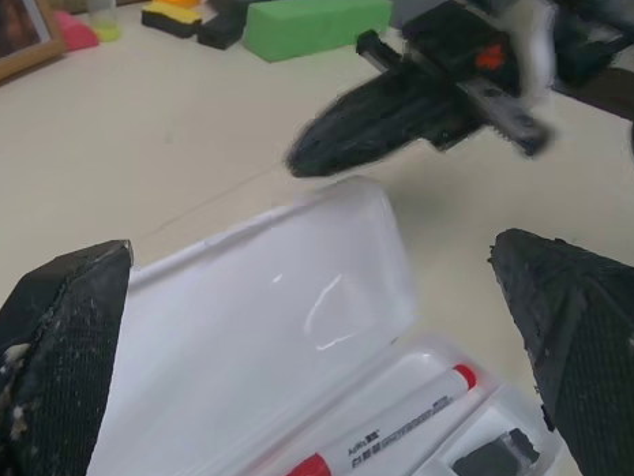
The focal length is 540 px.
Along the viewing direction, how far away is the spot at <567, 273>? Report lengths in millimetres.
Approximately 85 mm
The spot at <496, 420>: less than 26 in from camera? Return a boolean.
True
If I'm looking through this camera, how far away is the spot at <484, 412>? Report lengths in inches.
Approximately 12 in
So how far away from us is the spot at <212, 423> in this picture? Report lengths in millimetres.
Approximately 254 mm
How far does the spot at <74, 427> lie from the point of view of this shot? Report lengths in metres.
Approximately 0.07 m
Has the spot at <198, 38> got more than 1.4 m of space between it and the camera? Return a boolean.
False
